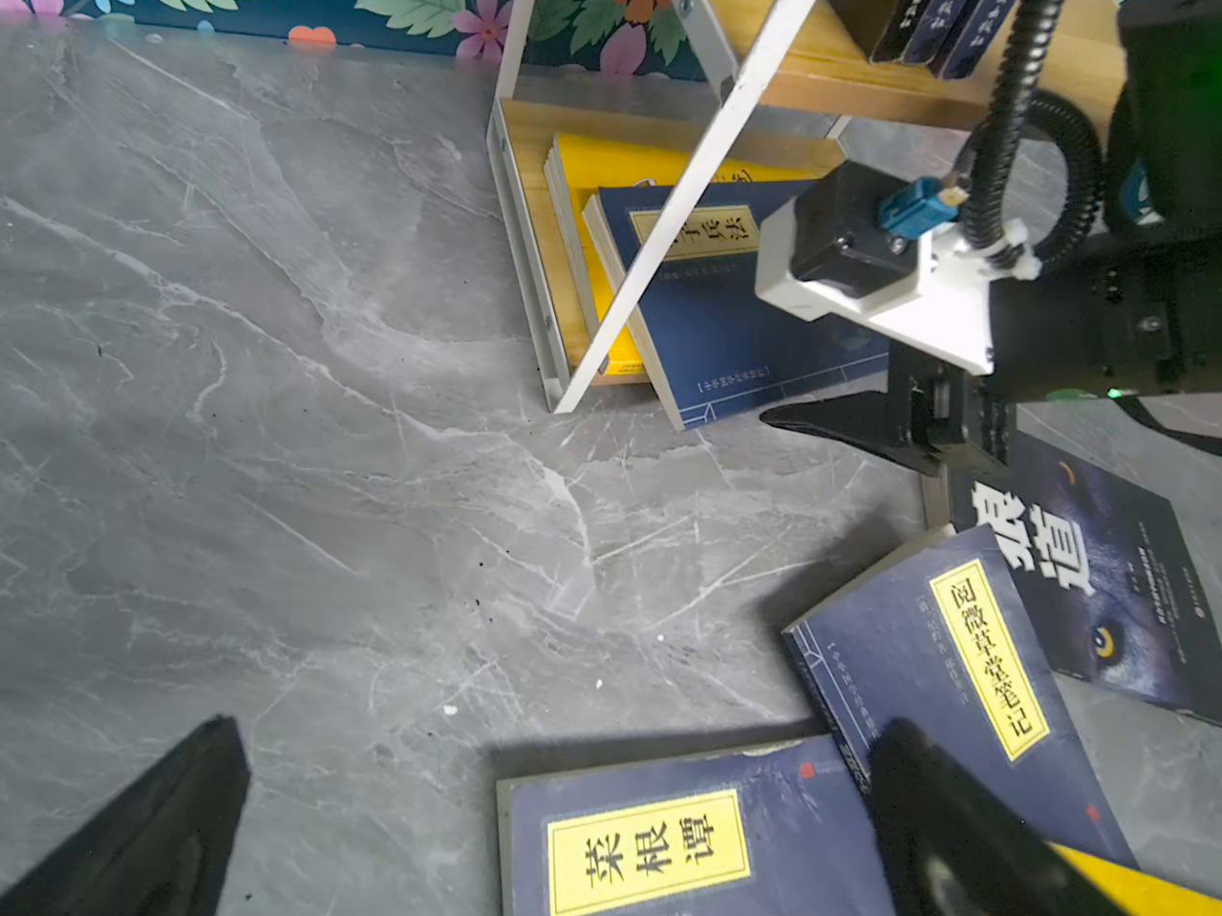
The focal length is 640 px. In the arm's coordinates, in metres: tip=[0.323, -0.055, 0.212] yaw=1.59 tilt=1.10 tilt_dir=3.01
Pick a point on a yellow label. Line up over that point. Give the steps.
Yellow label: at (627, 856)
Where the gripper would land: (420, 824)
Error right in the picture ≈ 0.082 m
Error up in the picture ≈ -0.010 m
Picture right, in the arm's axes = (cos(yaw), sin(yaw)) = (cos(1.59), sin(1.59)) = (-0.019, 1.000)
Picture up, in the arm's axes = (-sin(yaw), cos(yaw)) = (-1.000, -0.019)
Move = error right * picture right + error up * picture up = 0.082 * (-0.019, 1.000) + (-0.010) * (-1.000, -0.019) = (0.008, 0.082) m
Target = tip + move = (0.323, -0.055) + (0.008, 0.082) = (0.331, 0.027) m
Distance to move = sqrt(0.008^2 + 0.082^2) = 0.082 m
Lined up before moving (within 0.02 m)? 0.082 >= 0.02, so no
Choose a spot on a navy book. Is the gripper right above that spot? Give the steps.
Navy book: at (716, 852)
Where the gripper would land: (420, 824)
Error right in the picture ≈ 0.124 m
Error up in the picture ≈ -0.008 m
Picture right, in the arm's axes = (cos(yaw), sin(yaw)) = (cos(1.59), sin(1.59)) = (-0.019, 1.000)
Picture up, in the arm's axes = (-sin(yaw), cos(yaw)) = (-1.000, -0.019)
Move = error right * picture right + error up * picture up = 0.124 * (-0.019, 1.000) + (-0.008) * (-1.000, -0.019) = (0.006, 0.124) m
Target = tip + move = (0.323, -0.055) + (0.006, 0.124) = (0.329, 0.069) m
Distance to move = sqrt(0.006^2 + 0.124^2) = 0.124 m
Lined up (within 0.02 m)? 0.124 >= 0.02, so no
